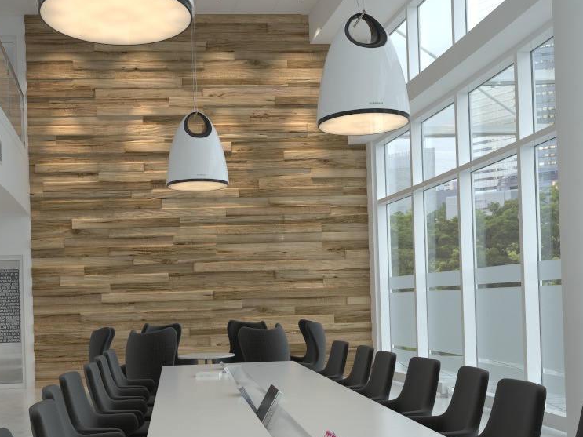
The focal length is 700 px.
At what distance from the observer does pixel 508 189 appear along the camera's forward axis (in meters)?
8.83

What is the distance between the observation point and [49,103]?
12601 mm

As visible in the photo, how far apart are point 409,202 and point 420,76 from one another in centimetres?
242

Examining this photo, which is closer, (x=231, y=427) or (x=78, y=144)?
(x=231, y=427)

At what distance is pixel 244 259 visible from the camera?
1268 centimetres

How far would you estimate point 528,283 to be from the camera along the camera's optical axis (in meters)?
8.09

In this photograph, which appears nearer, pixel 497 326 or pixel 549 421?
pixel 549 421

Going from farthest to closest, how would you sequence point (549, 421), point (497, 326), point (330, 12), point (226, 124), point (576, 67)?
point (226, 124) > point (330, 12) > point (497, 326) > point (549, 421) > point (576, 67)

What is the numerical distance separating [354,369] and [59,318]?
714 centimetres

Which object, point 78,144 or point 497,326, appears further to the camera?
point 78,144

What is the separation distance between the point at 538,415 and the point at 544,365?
4779mm

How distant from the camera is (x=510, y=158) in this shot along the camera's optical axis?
28.9 feet

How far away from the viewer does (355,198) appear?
13097 mm

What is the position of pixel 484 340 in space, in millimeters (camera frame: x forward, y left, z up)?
(9327, -2577, -1627)

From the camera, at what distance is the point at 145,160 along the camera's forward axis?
12.7 m

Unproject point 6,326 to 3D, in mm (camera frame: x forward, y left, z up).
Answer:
(12150, 5127, -1931)

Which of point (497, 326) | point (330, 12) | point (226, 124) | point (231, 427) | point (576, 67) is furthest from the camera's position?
point (226, 124)

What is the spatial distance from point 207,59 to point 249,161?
202cm

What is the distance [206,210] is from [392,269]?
3519mm

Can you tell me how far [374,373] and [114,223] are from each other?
7602 mm

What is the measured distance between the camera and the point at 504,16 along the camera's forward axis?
7.90m

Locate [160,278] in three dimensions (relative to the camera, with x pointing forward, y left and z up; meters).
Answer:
(12.46, 2.37, -1.09)

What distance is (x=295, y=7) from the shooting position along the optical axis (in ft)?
42.8
